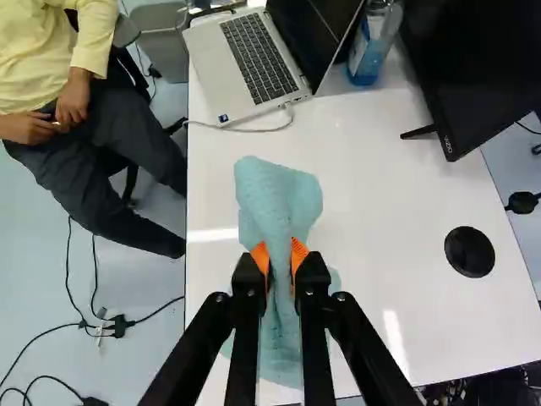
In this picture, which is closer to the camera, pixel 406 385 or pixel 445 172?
pixel 406 385

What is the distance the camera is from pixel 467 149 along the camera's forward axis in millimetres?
318

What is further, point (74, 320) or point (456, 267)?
point (74, 320)

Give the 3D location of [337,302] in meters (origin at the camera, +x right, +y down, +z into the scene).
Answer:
(0.035, 0.054, 0.120)

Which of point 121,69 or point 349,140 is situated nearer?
point 349,140

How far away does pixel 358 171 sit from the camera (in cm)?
39.8

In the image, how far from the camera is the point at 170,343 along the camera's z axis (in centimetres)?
102.0

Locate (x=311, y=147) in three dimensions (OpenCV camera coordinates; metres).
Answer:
(0.068, -0.130, 0.415)

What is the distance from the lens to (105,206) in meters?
0.684

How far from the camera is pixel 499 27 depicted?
0.802ft

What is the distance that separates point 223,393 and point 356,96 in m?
0.595

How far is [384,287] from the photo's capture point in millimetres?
338

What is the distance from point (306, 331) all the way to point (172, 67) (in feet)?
5.862

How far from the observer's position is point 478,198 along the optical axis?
378 mm

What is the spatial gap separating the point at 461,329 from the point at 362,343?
361 millimetres

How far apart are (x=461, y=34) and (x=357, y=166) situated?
25.0 cm

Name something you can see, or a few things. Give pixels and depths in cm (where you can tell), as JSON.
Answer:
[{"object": "green towel", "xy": [277, 199]}, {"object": "white table", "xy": [393, 195], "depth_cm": 38.3}, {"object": "black monitor", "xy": [469, 73], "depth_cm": 29.8}, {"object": "open laptop", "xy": [258, 60], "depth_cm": 46.8}]

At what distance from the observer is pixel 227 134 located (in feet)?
1.399
